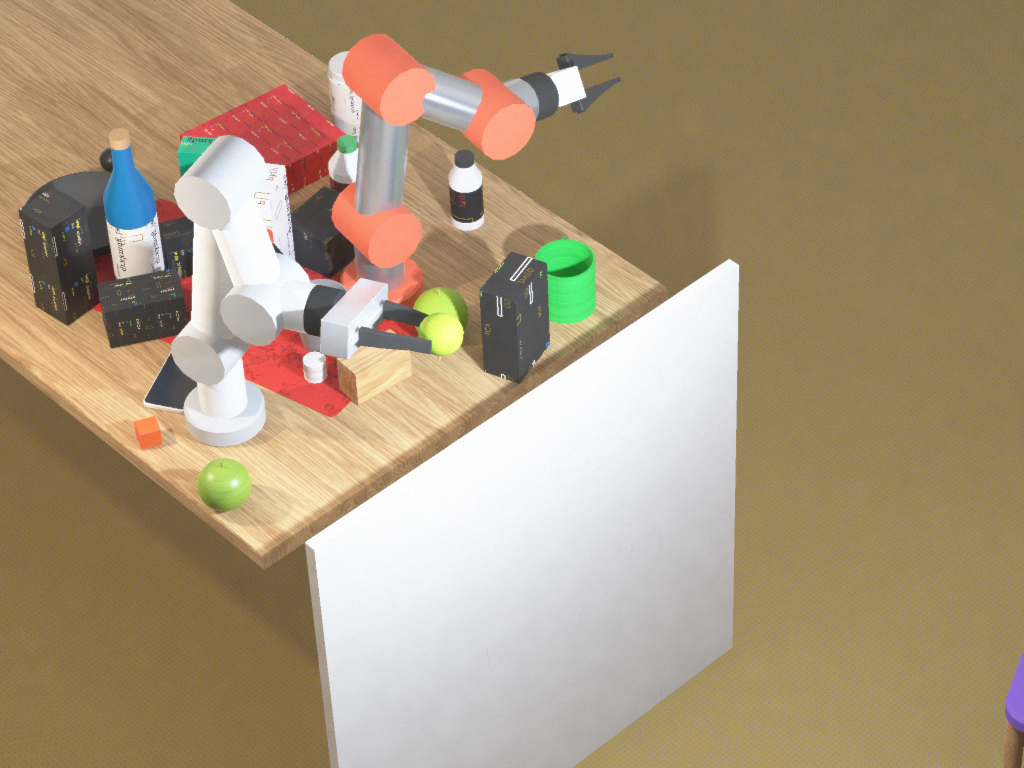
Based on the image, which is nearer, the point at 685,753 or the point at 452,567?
the point at 452,567

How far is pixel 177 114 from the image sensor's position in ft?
17.064

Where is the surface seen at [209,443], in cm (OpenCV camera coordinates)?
(-43.8, 8.6, 462.2)

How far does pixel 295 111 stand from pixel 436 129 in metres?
1.211

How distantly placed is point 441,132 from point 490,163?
14.0cm

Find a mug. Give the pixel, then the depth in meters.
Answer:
(569, 280), 4.736 meters

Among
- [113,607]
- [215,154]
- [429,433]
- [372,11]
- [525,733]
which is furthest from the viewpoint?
[372,11]

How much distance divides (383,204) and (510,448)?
44.3 cm

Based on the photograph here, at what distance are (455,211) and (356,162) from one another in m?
0.172

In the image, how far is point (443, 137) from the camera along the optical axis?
627.3cm

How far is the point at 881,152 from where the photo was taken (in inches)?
243.72

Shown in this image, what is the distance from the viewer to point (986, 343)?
5780 millimetres

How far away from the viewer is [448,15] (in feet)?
21.544

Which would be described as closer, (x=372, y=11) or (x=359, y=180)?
(x=359, y=180)

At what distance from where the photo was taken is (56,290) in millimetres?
4789

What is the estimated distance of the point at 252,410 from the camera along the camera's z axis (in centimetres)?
462.9

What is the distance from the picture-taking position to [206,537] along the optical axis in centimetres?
549.1

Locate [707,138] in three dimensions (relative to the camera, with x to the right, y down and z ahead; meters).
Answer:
(0.383, -0.480, 6.241)
